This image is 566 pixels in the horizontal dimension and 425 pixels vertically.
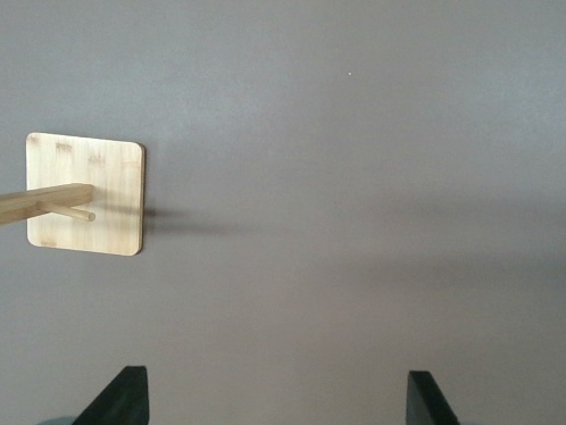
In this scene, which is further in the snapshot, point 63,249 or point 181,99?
point 63,249

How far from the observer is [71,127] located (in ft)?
2.06

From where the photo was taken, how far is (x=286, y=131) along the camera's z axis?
610 mm

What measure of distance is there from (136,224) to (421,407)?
563 mm

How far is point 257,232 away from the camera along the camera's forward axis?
2.073ft

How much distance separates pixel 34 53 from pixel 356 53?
43.3cm

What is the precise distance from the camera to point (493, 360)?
638 millimetres

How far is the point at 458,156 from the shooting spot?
600mm

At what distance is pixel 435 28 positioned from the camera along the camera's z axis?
1.898ft

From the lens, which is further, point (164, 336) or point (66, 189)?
point (164, 336)

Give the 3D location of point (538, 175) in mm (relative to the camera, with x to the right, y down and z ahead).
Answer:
(357, -52, 596)

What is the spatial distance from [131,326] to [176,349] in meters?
0.08

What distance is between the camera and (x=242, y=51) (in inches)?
23.56

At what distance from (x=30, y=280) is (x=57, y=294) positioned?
0.147ft

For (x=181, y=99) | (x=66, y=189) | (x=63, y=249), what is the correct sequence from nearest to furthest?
(x=66, y=189), (x=181, y=99), (x=63, y=249)

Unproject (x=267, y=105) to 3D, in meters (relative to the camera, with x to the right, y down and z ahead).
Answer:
(-0.020, -0.146, 0.606)

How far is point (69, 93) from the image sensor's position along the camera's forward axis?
2.034 ft

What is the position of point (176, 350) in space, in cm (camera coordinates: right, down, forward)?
(-16.0, 20.9, 66.5)

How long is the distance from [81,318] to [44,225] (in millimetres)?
148

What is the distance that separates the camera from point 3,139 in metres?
0.64

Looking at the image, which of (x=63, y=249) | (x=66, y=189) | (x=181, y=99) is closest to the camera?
(x=66, y=189)

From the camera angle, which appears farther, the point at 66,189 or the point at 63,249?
the point at 63,249

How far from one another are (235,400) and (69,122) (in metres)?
0.47
